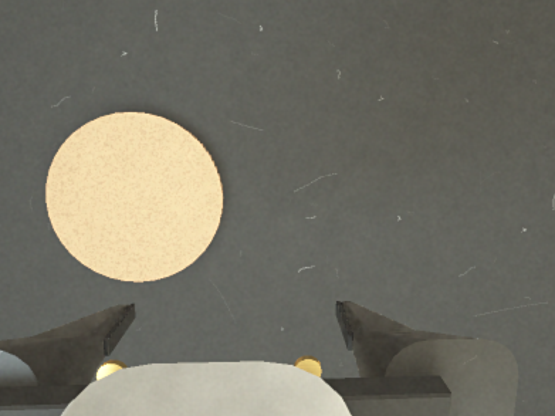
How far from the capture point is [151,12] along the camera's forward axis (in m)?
0.182

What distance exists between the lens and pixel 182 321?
0.211 metres

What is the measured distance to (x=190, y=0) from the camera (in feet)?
0.594

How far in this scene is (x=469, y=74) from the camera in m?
0.191

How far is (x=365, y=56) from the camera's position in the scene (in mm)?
188

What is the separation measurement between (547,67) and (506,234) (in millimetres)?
91

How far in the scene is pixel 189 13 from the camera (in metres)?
0.182

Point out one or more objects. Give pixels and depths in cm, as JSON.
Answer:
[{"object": "coaster", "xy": [134, 196], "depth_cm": 19.4}]

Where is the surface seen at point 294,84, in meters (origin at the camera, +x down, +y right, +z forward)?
(-0.062, 0.009, 0.190)

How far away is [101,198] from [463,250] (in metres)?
0.191

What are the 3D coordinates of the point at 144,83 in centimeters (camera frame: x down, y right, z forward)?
(-6.1, -6.5, 18.8)

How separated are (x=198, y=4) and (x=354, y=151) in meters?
0.105

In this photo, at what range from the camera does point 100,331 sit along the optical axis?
105 millimetres

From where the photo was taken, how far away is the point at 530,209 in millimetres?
205
